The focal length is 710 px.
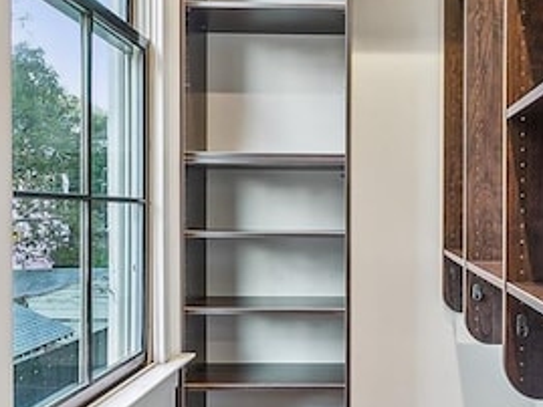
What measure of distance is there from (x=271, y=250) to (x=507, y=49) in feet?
5.09

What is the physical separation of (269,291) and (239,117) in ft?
2.22

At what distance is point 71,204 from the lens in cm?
177

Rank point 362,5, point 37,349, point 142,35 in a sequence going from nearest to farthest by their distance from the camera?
point 37,349 < point 142,35 < point 362,5

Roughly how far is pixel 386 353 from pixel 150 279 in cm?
96

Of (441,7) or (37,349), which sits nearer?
(37,349)

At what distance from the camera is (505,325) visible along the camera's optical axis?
4.44ft

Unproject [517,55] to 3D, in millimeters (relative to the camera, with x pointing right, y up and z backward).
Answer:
(495, 300, -1374)

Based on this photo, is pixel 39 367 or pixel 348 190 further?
pixel 348 190

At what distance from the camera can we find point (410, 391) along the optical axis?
106 inches

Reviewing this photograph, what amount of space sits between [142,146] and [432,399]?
1426mm

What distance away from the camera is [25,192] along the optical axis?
1552mm

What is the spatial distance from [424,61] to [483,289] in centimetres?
114

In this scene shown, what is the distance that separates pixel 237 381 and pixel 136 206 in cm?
72

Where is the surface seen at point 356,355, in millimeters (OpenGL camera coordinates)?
(331, -588, -2719)

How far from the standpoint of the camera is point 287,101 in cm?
277

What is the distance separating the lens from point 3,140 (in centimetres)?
130

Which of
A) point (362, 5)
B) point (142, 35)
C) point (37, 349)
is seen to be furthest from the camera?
point (362, 5)

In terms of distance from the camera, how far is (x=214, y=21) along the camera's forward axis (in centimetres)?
267

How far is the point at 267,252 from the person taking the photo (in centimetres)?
278

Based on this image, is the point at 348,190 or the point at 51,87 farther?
the point at 348,190

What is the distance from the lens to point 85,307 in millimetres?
1848

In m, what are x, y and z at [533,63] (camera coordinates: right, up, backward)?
(0.53, 0.28, -1.37)
